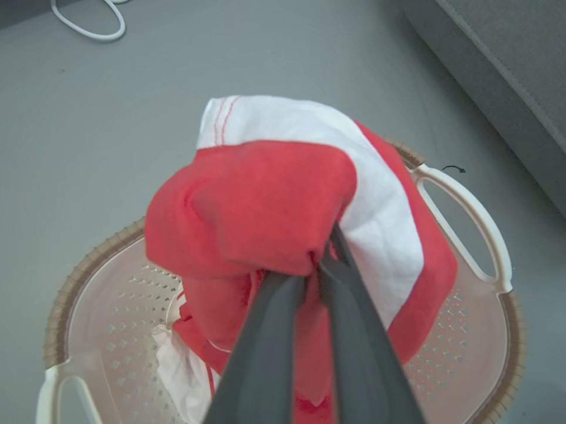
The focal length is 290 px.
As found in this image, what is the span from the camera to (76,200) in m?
0.38

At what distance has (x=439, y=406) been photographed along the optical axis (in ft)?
0.66

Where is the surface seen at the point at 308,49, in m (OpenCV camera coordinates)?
(0.040, -0.259, 0.445)

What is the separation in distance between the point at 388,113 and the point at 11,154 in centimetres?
51.1

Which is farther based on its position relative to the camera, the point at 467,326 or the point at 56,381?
the point at 467,326

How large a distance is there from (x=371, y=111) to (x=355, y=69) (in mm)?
78

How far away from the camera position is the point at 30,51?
1.429 feet

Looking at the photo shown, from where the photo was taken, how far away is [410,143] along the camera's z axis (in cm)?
40.0

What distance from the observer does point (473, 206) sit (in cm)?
18.9

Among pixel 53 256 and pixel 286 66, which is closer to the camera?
pixel 53 256

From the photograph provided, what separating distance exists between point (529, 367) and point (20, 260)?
2.028 feet

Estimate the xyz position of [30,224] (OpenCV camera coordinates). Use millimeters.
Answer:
(-297, 15, 367)

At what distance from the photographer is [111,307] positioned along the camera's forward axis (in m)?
0.23

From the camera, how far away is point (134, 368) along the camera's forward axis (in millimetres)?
249

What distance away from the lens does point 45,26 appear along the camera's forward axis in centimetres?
44.8

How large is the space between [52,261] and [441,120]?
1.795 feet

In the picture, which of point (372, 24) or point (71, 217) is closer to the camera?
point (71, 217)
